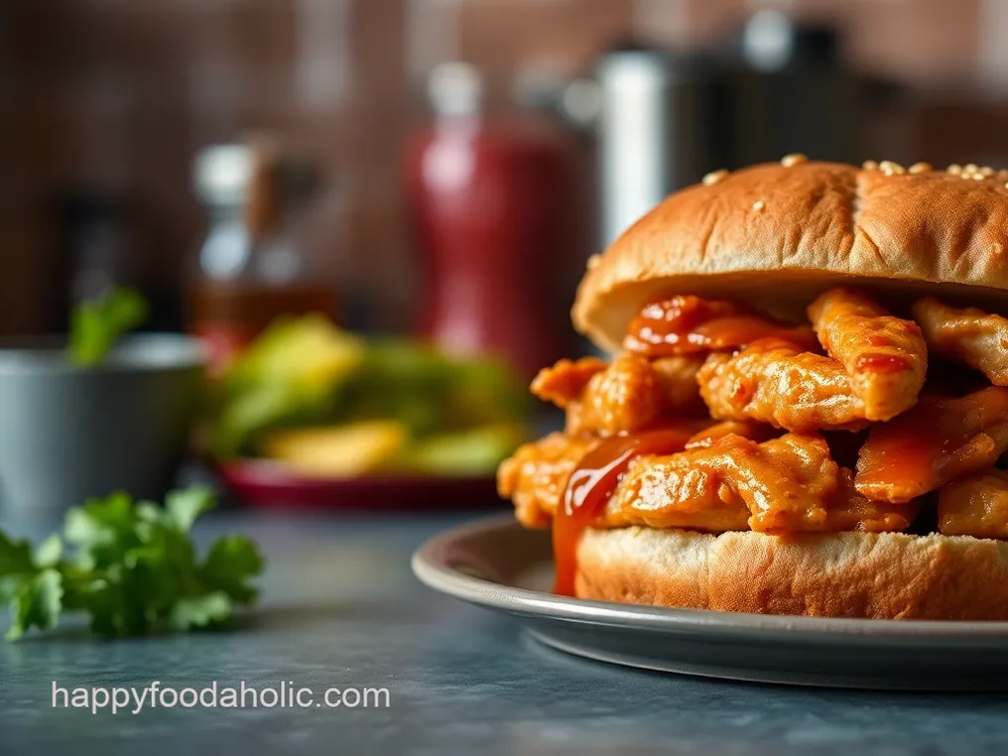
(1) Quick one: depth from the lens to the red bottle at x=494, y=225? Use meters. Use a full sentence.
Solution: The distance between the lens and the red bottle at x=494, y=225 is 1.575 m.
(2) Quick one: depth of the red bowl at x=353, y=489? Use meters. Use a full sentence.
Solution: The distance between the lens and the red bowl at x=353, y=489 is 1.066 m.
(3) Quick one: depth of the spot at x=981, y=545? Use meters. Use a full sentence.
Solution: The distance between the lens and the spot at x=981, y=545 is 0.744 m.
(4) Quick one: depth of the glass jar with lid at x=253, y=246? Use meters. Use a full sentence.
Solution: The distance between the lens and the glass jar with lid at x=253, y=246 is 1.314 m.
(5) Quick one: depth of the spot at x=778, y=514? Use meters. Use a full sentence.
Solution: The distance between the lens and the spot at x=778, y=514 is 0.743 m.
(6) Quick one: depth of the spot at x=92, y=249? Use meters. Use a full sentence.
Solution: The distance between the lens and the spot at x=92, y=249 is 1.737 m.
